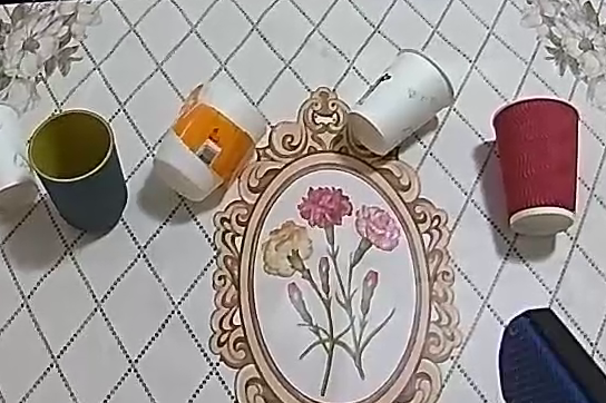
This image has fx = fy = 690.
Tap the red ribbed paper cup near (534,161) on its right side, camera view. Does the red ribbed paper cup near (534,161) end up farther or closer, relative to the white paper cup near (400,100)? closer
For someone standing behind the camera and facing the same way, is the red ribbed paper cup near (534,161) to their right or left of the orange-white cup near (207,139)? right
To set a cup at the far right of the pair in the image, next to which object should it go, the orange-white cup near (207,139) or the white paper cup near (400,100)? the white paper cup
